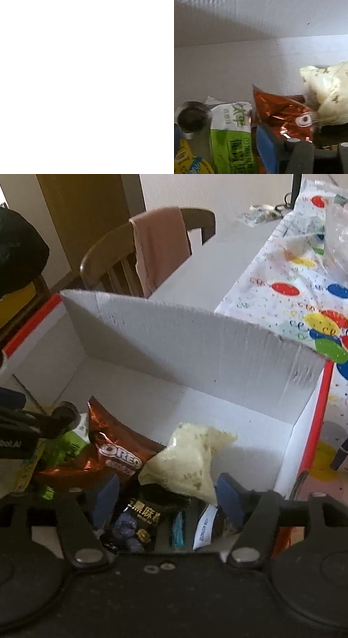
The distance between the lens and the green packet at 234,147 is 9 inches.
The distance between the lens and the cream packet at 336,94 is 9 inches.
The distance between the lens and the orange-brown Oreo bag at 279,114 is 8 inches.
